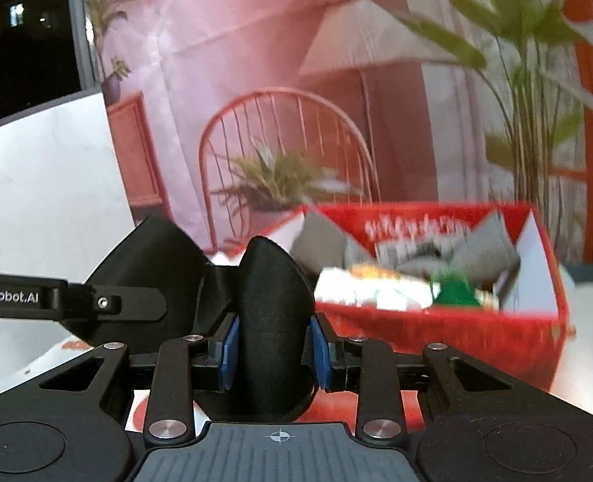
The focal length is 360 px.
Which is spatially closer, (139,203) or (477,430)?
(477,430)

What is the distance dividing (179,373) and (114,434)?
0.082ft

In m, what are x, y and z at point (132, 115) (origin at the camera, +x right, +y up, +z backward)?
(-0.442, 0.340, -0.888)

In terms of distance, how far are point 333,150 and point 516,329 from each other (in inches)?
21.36

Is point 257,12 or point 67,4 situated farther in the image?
point 67,4

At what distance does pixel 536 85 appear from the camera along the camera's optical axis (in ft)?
1.542

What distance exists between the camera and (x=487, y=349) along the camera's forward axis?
0.672 feet

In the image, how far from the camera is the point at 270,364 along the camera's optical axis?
5.00 inches

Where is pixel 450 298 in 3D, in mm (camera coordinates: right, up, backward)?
(147, -54, -325)

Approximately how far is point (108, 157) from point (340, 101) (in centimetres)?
88.6

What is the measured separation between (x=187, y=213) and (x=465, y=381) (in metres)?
0.904

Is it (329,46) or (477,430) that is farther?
(329,46)

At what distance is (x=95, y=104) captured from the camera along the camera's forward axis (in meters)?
1.085

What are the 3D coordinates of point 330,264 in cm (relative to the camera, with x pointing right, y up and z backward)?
(4.1, -2.8, -44.8)

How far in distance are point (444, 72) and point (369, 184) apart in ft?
0.826

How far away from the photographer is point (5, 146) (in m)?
0.902

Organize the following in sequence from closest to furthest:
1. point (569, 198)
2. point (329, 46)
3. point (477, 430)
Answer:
point (477, 430)
point (569, 198)
point (329, 46)

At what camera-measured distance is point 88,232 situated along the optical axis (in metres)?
1.127

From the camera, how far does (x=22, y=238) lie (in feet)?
3.184

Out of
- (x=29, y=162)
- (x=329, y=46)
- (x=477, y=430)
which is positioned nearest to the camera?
(x=477, y=430)

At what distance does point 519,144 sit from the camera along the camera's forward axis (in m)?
0.524

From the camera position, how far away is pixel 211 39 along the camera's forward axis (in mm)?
697
